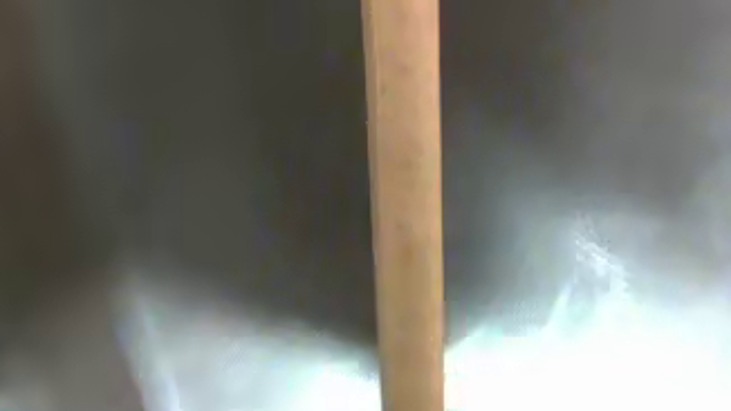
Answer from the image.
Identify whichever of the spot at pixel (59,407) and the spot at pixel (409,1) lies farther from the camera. The spot at pixel (59,407).
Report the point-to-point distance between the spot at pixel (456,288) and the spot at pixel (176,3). Roughly 5.7 cm.
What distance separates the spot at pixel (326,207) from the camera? Roughly 10.9 cm.
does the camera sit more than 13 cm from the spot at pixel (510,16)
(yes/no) No.
